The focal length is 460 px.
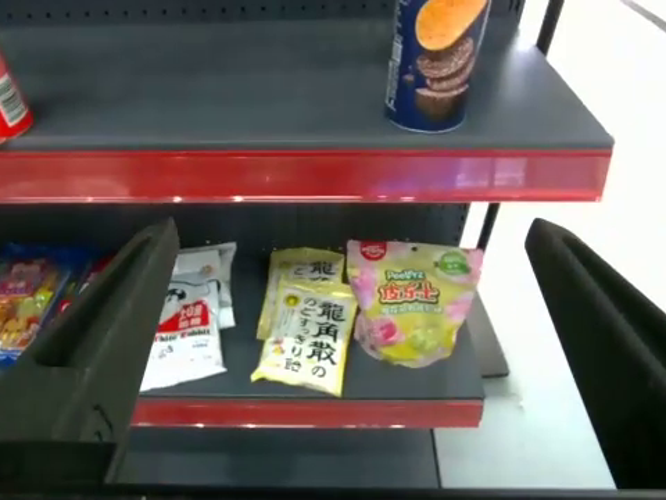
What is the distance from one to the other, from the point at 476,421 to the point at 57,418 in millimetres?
699

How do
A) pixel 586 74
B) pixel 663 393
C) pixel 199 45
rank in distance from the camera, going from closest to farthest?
pixel 663 393
pixel 199 45
pixel 586 74

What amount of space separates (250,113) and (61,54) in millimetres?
286

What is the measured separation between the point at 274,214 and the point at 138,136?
457mm

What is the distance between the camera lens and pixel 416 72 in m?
0.329

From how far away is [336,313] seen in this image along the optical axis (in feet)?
2.416

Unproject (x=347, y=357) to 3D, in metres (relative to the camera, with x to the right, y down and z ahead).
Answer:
(0.023, 0.166, 0.706)

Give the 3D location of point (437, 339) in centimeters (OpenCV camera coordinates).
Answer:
(15.1, 13.0, 66.7)

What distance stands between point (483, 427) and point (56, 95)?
116.8 cm

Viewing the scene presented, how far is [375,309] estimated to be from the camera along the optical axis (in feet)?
2.131

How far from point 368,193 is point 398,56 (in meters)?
0.102

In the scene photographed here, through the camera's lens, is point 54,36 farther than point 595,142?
Yes

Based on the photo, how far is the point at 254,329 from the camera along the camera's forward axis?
0.740 meters

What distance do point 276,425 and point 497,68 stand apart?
548 mm

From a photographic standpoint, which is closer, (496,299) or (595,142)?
(595,142)

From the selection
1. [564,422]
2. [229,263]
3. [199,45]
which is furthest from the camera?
[564,422]

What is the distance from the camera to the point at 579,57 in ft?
8.720

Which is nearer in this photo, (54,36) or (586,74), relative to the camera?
(54,36)

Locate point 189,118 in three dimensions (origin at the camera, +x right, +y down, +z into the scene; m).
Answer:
(-0.120, -0.110, 0.380)

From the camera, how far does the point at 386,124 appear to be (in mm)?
366

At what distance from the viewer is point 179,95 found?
416 millimetres

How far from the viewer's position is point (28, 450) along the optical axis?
0.061 meters

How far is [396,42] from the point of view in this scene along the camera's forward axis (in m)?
0.332
